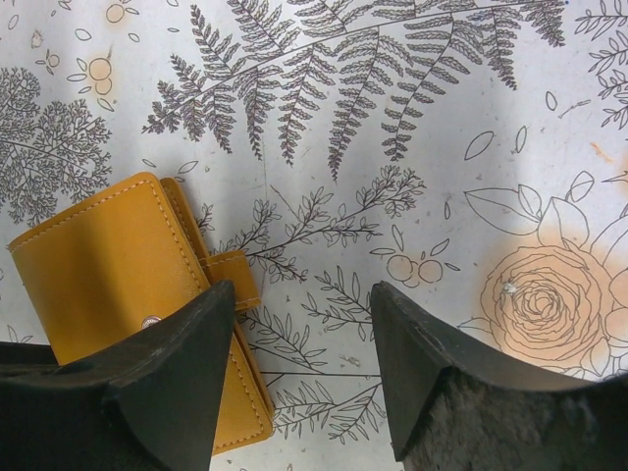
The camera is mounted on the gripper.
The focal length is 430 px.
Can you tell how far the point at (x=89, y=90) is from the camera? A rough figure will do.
Approximately 18 cm
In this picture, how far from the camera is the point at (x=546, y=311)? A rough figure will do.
Approximately 14 cm
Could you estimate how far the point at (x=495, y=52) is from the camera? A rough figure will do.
Approximately 14 cm
